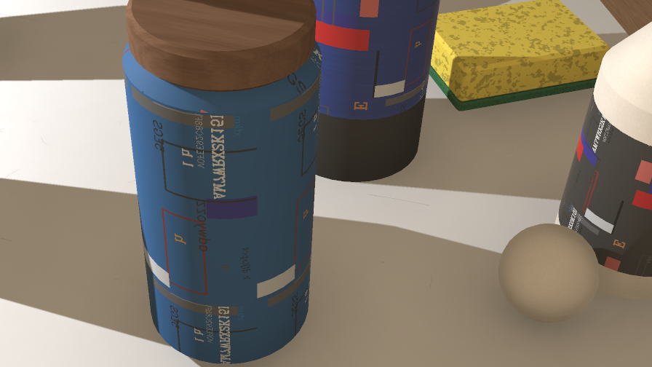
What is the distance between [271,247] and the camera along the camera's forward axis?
0.329 m

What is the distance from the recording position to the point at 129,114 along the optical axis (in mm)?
309

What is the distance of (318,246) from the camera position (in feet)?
1.402

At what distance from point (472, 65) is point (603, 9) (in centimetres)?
17.0

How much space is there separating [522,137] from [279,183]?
22.9cm

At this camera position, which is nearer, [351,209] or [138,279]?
[138,279]

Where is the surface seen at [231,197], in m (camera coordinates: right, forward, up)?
(-0.032, 0.307, -0.005)

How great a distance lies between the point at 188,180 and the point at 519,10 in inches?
12.48

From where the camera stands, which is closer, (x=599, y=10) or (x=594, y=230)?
(x=594, y=230)

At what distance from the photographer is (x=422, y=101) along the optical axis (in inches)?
18.06

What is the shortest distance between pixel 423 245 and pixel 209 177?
0.525 feet

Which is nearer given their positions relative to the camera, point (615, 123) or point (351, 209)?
point (615, 123)

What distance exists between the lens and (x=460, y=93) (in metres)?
0.509

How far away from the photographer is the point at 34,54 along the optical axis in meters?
0.541

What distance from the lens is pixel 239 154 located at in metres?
0.295

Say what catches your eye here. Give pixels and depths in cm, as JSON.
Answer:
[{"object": "jar", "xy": [225, 168], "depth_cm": 29.8}, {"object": "sponge", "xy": [514, 54], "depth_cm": 51.3}]

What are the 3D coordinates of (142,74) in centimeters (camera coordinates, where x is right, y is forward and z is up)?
(-6.0, 29.2, 3.5)

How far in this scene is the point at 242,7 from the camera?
295 millimetres
